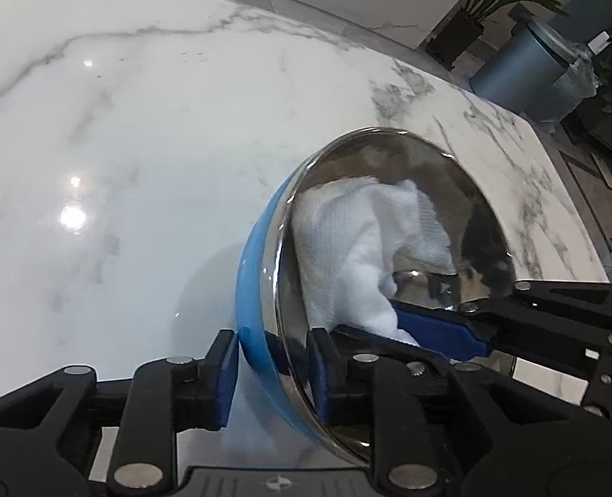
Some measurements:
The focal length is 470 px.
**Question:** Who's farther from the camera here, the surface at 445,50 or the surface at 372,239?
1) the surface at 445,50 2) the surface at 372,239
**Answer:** 1)

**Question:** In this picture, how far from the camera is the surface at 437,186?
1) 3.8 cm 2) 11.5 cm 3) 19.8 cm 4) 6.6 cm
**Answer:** 3)

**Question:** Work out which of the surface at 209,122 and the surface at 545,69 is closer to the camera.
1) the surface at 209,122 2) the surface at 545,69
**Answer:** 1)

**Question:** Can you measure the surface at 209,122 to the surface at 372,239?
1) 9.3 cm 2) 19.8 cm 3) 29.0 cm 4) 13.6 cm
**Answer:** 4)

